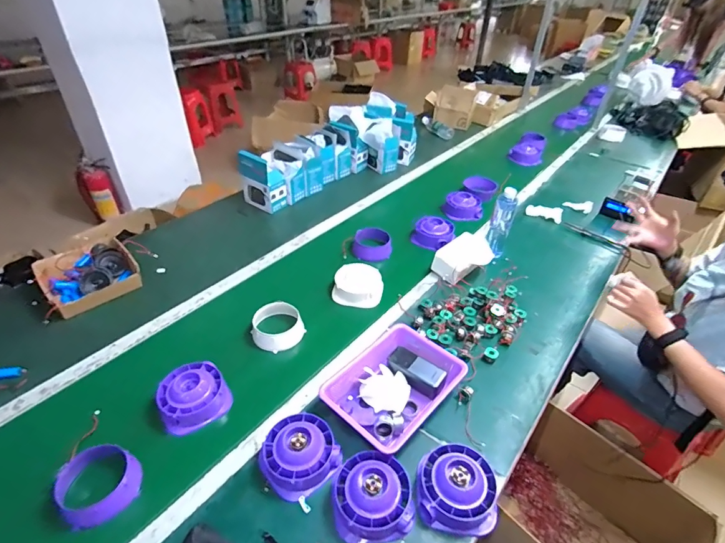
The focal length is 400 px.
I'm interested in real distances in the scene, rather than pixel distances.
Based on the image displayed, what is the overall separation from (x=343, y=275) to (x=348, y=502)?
569 millimetres

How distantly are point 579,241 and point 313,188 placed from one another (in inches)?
37.26

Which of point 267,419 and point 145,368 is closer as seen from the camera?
point 267,419

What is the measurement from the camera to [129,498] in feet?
2.24

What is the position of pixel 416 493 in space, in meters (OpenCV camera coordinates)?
(0.094, 0.385, 0.690)

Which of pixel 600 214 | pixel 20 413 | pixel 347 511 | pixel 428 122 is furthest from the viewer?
pixel 428 122

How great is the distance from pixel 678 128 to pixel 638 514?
187.0 cm

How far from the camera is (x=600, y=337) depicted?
1.24m

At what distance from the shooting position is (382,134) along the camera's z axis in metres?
1.59

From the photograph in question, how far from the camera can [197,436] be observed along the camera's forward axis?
815 mm

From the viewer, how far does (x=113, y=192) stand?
7.461 ft

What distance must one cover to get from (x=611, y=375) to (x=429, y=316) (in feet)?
2.04

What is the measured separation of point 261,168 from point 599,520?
1560 millimetres

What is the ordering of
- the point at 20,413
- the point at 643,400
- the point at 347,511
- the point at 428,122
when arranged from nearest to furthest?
the point at 347,511
the point at 20,413
the point at 643,400
the point at 428,122

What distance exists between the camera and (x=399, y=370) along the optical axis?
86.4 cm

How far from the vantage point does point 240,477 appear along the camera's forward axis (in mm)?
720

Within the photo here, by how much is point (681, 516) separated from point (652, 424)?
0.752ft

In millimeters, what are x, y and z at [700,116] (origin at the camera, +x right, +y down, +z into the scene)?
(1857, -850, 2186)

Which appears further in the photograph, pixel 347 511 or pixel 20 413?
pixel 20 413

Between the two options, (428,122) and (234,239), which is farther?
(428,122)

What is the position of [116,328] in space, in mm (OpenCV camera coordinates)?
(-632, 146, 1020)

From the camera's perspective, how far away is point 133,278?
106.2 centimetres

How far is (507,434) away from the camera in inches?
30.75
